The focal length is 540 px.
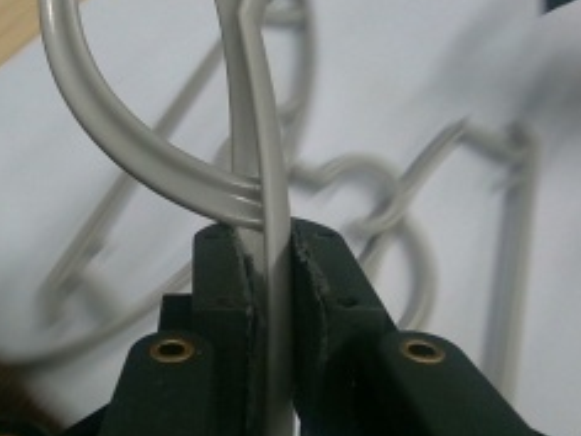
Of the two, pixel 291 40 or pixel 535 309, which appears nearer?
pixel 535 309

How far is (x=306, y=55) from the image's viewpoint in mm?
478

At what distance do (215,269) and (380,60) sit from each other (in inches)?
17.16

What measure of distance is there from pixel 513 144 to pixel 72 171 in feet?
1.14

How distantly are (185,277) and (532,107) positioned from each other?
0.33 m

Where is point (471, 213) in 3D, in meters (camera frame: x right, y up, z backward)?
(0.132, 0.003, -0.420)

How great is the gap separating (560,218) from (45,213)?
0.38m

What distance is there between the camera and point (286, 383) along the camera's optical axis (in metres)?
0.09

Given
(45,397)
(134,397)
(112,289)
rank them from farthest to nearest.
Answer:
(112,289), (45,397), (134,397)

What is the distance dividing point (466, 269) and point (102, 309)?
0.25 meters

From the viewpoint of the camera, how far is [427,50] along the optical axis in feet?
1.64

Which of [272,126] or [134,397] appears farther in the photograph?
[272,126]

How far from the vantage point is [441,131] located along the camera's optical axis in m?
0.46

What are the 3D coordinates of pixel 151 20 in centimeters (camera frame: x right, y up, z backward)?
(-12.6, 17.8, -47.4)

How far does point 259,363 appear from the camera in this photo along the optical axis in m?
0.09

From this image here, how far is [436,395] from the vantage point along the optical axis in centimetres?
6.3

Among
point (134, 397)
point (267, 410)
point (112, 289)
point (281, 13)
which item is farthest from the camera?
point (281, 13)

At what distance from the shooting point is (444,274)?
39.0 cm

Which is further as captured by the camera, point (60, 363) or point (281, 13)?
point (281, 13)

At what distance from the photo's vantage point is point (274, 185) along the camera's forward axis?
9.5 cm

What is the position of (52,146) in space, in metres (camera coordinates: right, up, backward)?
(-0.184, 0.055, -0.394)

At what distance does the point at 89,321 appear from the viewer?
1.088ft

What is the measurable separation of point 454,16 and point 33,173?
0.40 meters
